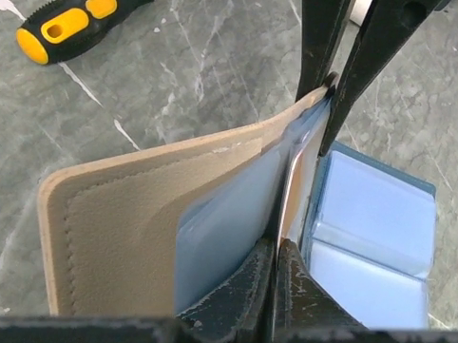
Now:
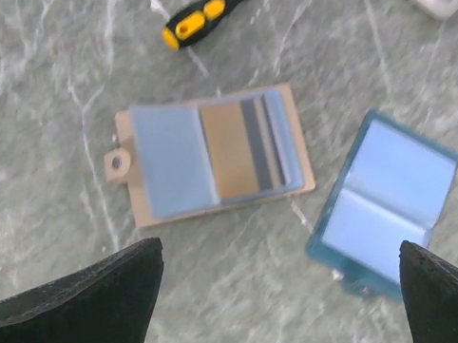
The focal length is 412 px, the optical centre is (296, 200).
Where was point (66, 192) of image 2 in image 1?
out of view
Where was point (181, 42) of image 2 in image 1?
[51, 51]
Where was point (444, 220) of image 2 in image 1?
[434, 267]
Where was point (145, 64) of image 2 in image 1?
out of view
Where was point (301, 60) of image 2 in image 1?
[230, 80]
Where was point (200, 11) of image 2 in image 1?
[81, 9]
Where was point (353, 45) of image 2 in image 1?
[291, 62]
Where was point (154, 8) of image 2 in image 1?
[0, 6]
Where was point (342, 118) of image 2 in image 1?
hidden
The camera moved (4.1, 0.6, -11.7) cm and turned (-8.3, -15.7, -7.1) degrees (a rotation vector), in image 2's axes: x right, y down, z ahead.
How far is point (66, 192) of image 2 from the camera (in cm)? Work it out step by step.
In image 1: out of view, so can't triangulate
Depth: about 34.1 cm
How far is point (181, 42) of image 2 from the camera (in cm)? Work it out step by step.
In image 1: (51, 51)
Lens distortion: small
Corrected for the turn = (51, 51) rotated by (8.3, 15.7, 7.1) degrees = (197, -22)
Shift in y = -22 - 42 = -64 px
Pixels from centre = -22 - 200 = -222 px
Depth = (focal length * move down - pixels from centre * move ahead) / shift = (412 * 0.6 - (-222) * (-11.7)) / (-64) = (247.2 - 2597.4) / (-64) = -2350.2 / (-64) = 36.7 cm
